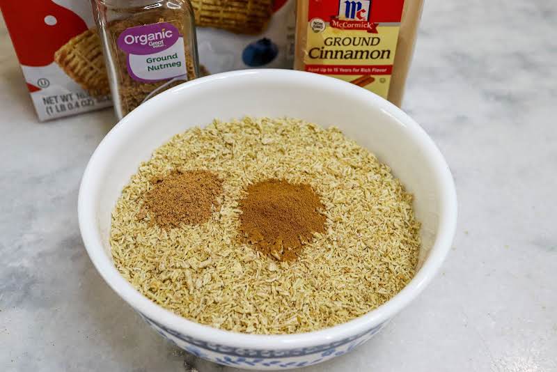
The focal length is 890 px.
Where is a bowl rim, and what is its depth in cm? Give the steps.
Pixel: (267, 339)
Endpoints: (80, 230), (453, 225)
Size in pixels = sqrt((453 - 80)^2 + (230 - 225)^2) = 373 px
Real size: about 17.2 cm
Distance = focal length * real size / size in pixels = 890 * 17.2 / 373 = 41.0 cm
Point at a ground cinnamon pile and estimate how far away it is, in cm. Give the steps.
Pixel: (280, 217)
Endpoints: (241, 213), (324, 222)
Size in pixels = sqrt((324 - 241)^2 + (222 - 213)^2) = 83 px
Real size: about 4.3 cm
Distance = focal length * real size / size in pixels = 890 * 4.3 / 83 = 46.1 cm
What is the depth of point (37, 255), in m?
0.483
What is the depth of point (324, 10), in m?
0.501
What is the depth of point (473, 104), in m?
0.582
